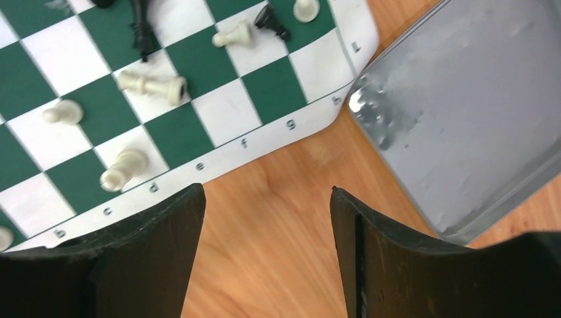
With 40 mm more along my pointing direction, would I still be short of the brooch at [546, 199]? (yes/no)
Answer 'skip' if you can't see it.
skip
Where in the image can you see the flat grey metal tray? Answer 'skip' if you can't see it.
[463, 120]
